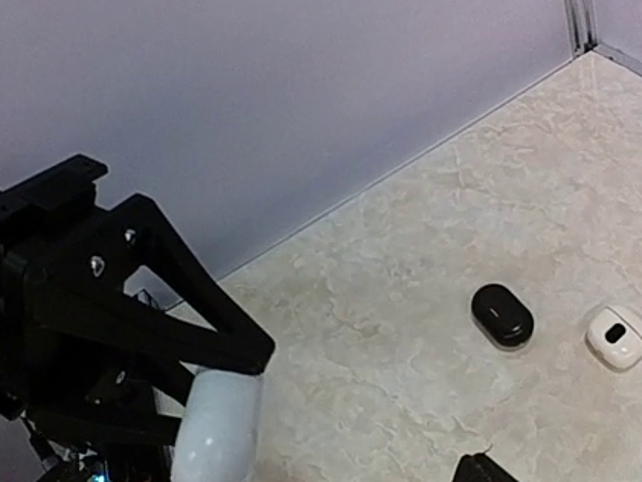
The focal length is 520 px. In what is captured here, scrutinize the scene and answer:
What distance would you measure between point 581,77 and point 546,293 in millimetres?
334

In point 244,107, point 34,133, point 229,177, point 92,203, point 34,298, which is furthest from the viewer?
point 229,177

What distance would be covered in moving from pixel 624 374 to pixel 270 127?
1.458 ft

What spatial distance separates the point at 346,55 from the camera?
565mm

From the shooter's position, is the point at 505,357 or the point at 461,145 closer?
the point at 505,357

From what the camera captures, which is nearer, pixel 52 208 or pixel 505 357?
pixel 52 208

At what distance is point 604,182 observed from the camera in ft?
1.623

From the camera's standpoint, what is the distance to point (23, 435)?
579 millimetres

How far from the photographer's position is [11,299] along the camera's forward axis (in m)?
0.143

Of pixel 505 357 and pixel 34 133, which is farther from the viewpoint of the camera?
pixel 34 133

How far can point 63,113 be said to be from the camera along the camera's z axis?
478mm

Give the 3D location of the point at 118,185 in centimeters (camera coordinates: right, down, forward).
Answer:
(-22.7, -6.2, 55.0)

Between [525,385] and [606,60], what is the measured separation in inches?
18.36

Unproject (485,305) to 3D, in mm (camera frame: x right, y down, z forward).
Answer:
(147, 57, 446)

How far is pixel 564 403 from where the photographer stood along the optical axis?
1.245ft

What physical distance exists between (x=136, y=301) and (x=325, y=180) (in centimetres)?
51.4

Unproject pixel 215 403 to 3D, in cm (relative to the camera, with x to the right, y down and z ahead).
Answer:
(-3.1, 4.9, 15.0)

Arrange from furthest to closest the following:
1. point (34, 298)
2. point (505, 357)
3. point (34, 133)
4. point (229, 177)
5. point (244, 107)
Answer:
point (229, 177), point (244, 107), point (34, 133), point (505, 357), point (34, 298)

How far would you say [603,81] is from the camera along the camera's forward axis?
58.5 centimetres

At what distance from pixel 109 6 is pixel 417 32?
0.351 meters

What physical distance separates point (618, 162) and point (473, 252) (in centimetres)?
19.6

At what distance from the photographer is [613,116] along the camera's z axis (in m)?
0.544

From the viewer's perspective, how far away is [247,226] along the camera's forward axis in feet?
2.138
